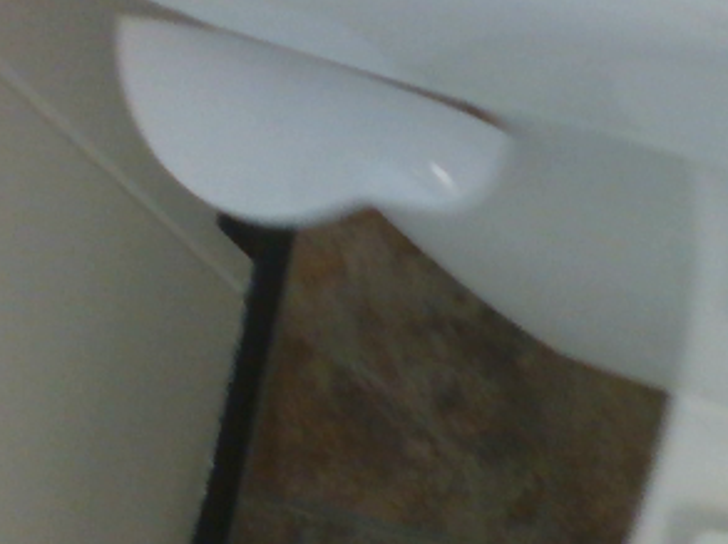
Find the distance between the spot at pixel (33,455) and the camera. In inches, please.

approximately 25.1 in

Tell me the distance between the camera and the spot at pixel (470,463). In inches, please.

approximately 34.9 in

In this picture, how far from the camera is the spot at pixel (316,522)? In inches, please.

approximately 35.1 in

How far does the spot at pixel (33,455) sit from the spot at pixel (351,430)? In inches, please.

approximately 11.7 in

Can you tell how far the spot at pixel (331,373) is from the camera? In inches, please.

approximately 36.1 in

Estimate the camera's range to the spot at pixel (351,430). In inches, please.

approximately 35.6 in

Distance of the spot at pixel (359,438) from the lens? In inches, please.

approximately 35.5 in

